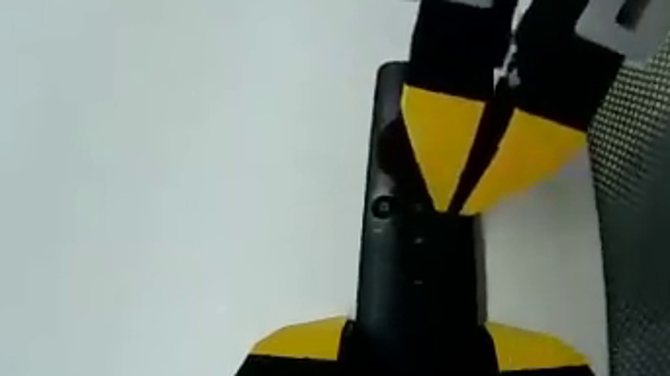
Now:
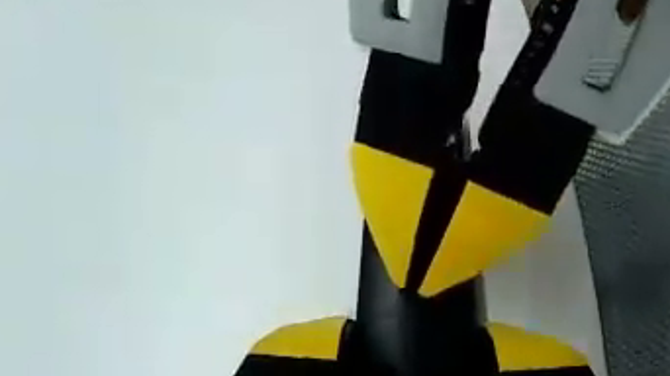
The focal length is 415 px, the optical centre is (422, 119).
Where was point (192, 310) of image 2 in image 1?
[200, 302]
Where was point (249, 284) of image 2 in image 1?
[255, 276]
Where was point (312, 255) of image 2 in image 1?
[318, 246]
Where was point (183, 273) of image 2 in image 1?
[190, 263]
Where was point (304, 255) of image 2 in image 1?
[310, 246]
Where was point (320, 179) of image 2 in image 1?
[328, 163]
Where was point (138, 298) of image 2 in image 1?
[147, 289]
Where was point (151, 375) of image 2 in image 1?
[162, 366]
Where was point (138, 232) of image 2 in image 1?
[146, 220]
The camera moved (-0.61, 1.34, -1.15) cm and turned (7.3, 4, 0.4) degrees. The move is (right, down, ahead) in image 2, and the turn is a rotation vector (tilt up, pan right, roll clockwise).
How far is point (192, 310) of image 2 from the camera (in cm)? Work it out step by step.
Same point in image 1: (200, 302)
Lens distortion: too large to triangulate
Estimated depth ~ 11.9 cm
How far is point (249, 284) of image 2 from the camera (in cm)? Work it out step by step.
Same point in image 1: (255, 276)
Lens distortion: too large to triangulate
Estimated depth ~ 12.9 cm
